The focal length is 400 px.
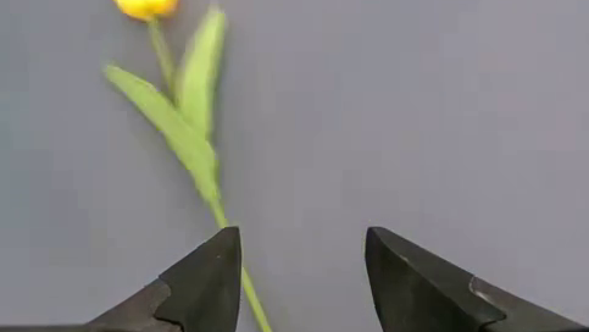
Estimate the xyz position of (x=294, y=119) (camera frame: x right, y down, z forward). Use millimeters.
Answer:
(-1, -27, 227)

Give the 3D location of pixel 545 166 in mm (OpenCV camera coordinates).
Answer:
(140, 1, 229)

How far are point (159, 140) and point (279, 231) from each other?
0.084 meters

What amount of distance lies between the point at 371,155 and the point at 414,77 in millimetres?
59

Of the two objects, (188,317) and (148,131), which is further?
(148,131)

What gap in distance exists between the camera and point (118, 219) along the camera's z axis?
19.9cm

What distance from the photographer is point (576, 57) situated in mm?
259

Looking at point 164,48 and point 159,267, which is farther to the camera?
point 164,48

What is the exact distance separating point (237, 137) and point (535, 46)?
0.196m

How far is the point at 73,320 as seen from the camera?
18.0cm

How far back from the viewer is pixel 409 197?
216 mm

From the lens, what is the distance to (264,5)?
0.253 meters

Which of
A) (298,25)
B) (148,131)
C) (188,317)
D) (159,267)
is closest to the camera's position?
(188,317)

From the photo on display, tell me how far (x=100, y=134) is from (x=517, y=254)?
0.762ft

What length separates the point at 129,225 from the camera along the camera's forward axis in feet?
0.650

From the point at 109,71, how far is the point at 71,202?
8.0 centimetres

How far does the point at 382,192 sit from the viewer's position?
0.216 m

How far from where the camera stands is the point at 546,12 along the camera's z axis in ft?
0.887

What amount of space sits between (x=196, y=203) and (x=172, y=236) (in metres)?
0.021

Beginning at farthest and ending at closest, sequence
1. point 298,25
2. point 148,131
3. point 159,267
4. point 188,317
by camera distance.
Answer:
1. point 298,25
2. point 148,131
3. point 159,267
4. point 188,317

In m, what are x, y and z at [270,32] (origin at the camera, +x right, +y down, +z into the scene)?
(-0.016, -0.083, 0.247)

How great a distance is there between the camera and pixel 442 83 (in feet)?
0.799
